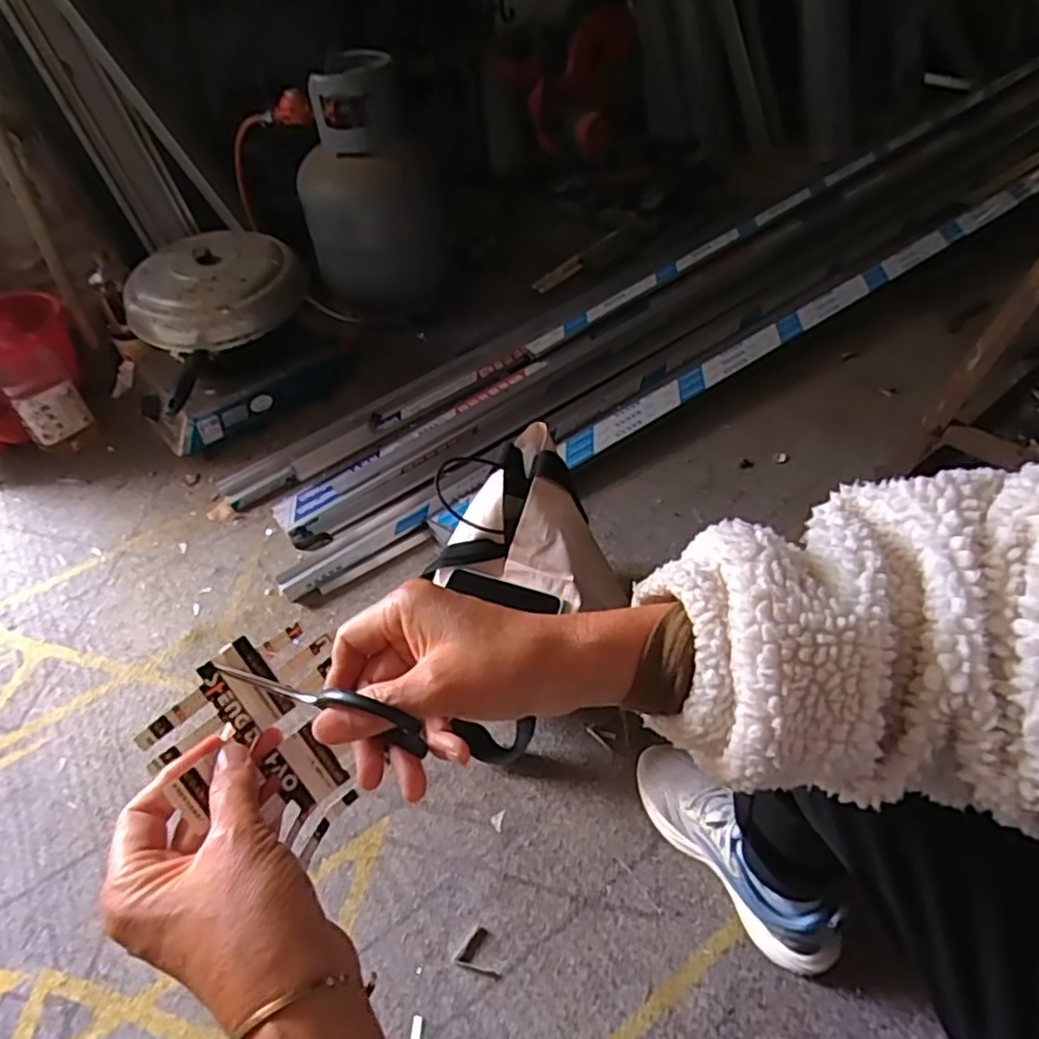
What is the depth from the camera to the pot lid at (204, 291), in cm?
131.6
